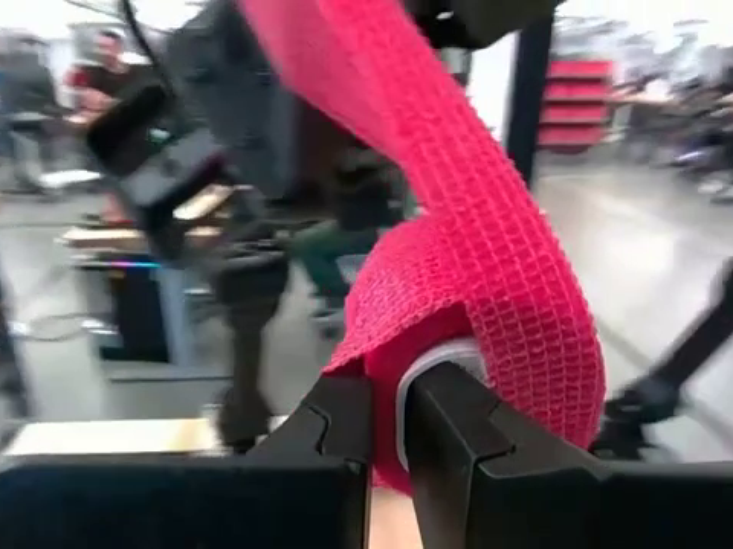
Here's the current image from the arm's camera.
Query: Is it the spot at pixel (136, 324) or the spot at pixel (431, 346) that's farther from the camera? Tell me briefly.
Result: The spot at pixel (136, 324) is the farther one.
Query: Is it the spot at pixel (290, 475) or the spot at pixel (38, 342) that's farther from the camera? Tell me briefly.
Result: The spot at pixel (38, 342) is the farther one.
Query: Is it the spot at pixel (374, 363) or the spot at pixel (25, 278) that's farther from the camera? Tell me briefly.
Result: The spot at pixel (25, 278) is the farther one.
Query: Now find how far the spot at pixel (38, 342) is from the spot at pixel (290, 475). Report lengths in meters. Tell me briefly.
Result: They're about 2.88 metres apart.
